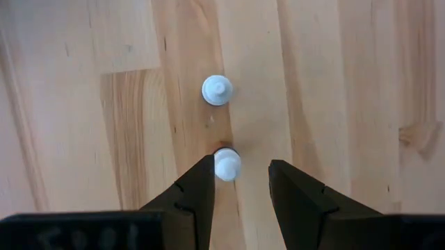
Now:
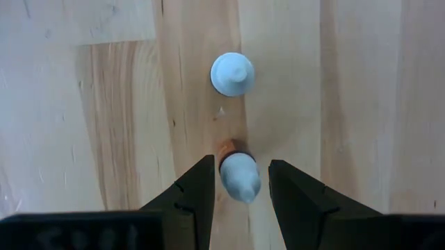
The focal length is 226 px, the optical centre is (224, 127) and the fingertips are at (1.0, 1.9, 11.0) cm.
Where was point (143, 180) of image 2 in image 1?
[151, 177]
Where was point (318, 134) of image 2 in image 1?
[288, 134]
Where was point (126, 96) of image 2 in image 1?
[138, 111]
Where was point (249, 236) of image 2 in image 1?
[239, 223]
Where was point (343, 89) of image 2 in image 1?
[304, 98]
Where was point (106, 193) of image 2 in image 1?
[121, 188]
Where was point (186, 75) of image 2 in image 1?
[184, 93]
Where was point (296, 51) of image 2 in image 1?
[266, 72]
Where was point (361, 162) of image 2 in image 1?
[325, 156]
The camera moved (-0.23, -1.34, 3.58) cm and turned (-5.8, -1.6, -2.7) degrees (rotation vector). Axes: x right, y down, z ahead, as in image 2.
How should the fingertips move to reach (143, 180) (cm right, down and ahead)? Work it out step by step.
Match in image 1: (151, 177)
Lens distortion: small
Without the rotation = (151, 177) rotated by (5.8, 1.6, 2.7) degrees = (157, 150)
Disparity in y = 150 - 180 = -30 px
Pixels from centre = 150 - 127 = 23 px
Depth = (focal length · move down - pixels from centre · move ahead) / disparity = (226 · (-1.34) - 23 · 3.58) / (-30) = (-302.84 - 82.34) / (-30) = -385.18 / (-30) = 12.8 cm
Right of the camera = (x - centre x) · depth / focal length = (143 - 224) · 12.8 / 226 = -4.6 cm
Down from the camera = (y - centre y) · depth / focal length = (180 - 127) · 12.8 / 226 = 3.0 cm
Offset = (right, down, depth) - fingertips = (-4.6, 3.0, 12.8) - (1.0, 1.9, 11.0) = (-5.6, 1.1, 1.8) cm
Is that point where the fingertips would close? no
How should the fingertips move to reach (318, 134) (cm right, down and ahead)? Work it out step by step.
Match in image 1: (288, 134)
Lens distortion: small
Without the rotation = (288, 134) rotated by (5.8, 1.6, 2.7) degrees = (295, 114)
Disparity in x = 295 - 318 = -23 px
Pixels from centre = 295 - 224 = 71 px
Depth = (focal length · move right - pixels from centre · move ahead) / disparity = (226 · (-0.23) - 71 · 3.58) / (-23) = (-51.98 - 254.18) / (-23) = -306.16 / (-23) = 13.3 cm
Right of the camera = (x - centre x) · depth / focal length = (318 - 224) · 13.3 / 226 = 5.5 cm
Down from the camera = (y - centre y) · depth / focal length = (134 - 127) · 13.3 / 226 = 0.4 cm
Offset = (right, down, depth) - fingertips = (5.5, 0.4, 13.3) - (1.0, 1.9, 11.0) = (4.5, -1.5, 2.3) cm
Is that point where the fingertips would close? no
